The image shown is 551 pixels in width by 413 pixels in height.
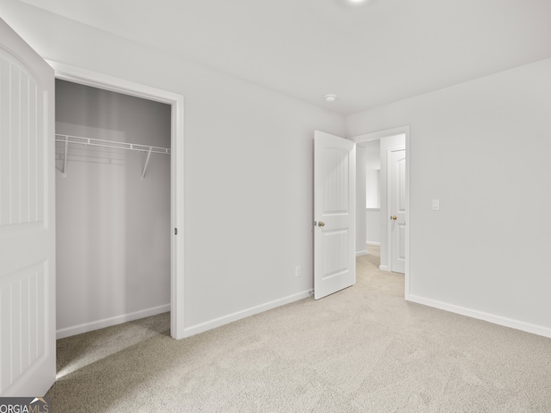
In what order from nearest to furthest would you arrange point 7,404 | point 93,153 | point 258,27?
1. point 7,404
2. point 258,27
3. point 93,153

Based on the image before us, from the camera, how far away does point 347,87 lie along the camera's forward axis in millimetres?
3047

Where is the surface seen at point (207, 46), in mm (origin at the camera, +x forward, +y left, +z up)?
(2235, 533, 1266)

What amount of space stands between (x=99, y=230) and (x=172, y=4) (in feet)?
6.52

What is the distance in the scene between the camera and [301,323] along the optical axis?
2.72 metres

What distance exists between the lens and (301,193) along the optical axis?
135 inches

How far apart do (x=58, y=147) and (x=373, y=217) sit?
7.01m

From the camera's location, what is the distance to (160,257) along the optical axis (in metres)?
3.03

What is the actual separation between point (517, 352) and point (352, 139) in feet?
9.21

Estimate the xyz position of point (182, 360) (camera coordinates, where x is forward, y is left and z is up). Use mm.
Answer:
(2057, 673, -1107)

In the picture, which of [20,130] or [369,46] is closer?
[20,130]

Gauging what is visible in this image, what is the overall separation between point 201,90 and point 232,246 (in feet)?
4.79

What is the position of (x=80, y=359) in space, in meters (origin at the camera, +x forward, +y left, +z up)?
(2.06, 1.42, -1.11)

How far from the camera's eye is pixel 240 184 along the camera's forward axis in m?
2.82

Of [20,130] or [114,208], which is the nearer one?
[20,130]

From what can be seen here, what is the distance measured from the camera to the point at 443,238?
3.09 metres

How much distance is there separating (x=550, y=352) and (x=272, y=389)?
216 centimetres

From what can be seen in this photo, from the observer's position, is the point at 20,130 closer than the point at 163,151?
Yes

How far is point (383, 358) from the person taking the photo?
82.7 inches

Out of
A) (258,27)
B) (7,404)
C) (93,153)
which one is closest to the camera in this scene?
(7,404)

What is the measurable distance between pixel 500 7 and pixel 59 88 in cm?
333

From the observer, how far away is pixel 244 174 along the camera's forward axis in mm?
2856

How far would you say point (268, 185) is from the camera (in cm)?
308
